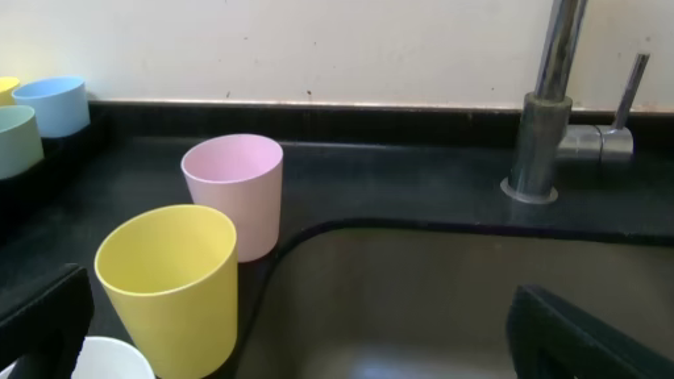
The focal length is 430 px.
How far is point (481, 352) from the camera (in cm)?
27.9
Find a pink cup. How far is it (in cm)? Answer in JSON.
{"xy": [237, 194], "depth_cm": 31.3}
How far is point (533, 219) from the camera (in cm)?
38.4
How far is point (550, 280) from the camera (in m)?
0.33
